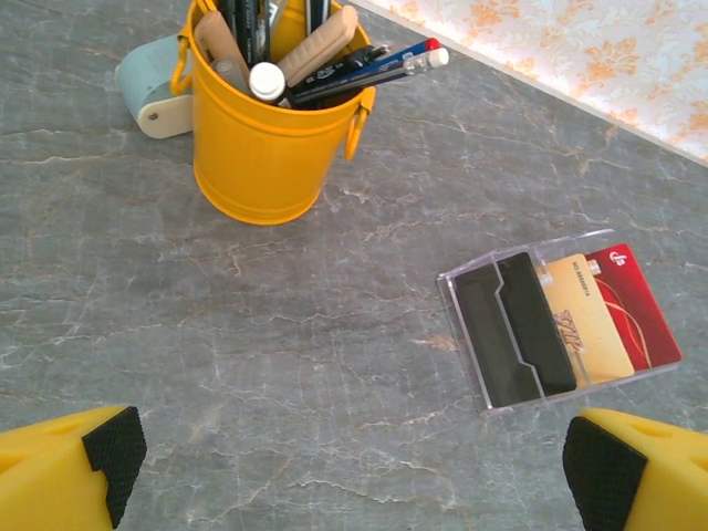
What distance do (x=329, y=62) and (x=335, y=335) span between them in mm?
166

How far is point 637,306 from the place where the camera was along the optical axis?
0.968ft

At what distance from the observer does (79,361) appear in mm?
238

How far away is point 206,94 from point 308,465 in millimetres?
209

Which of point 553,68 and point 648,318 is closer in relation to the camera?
point 648,318

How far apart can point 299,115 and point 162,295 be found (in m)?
0.140

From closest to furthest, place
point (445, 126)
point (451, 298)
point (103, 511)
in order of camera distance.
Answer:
point (103, 511) → point (451, 298) → point (445, 126)

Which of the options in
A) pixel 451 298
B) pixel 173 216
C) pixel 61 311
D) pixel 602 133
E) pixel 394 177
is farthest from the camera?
pixel 602 133

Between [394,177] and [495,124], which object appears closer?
[394,177]

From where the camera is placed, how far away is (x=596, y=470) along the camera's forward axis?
83mm

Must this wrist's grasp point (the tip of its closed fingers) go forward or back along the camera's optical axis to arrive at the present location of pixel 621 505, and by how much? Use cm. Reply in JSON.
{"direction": "back", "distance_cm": 1.7}

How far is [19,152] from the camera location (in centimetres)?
27.2

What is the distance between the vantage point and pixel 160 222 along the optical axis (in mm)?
282

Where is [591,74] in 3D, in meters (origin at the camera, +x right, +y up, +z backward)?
(0.263, 0.208, -0.468)

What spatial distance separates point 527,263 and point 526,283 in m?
0.014

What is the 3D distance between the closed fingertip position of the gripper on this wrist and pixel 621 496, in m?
0.050

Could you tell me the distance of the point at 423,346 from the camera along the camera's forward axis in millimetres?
304

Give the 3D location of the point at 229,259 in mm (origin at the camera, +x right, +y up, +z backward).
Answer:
(-78, 5, -286)

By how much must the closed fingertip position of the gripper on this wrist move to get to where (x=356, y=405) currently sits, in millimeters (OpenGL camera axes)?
(4, -53, -181)

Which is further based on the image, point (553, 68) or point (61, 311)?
point (553, 68)

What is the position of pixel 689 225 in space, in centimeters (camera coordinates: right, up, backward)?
(35.6, 4.3, -45.0)

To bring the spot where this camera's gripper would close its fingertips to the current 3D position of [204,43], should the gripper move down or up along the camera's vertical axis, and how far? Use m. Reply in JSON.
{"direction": "up", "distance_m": 0.139}

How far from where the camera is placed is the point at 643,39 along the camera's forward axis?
426 millimetres

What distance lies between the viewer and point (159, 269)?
270mm

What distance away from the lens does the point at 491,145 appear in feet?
1.327

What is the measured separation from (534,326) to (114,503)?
26.8 centimetres

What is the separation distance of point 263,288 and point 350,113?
0.124m
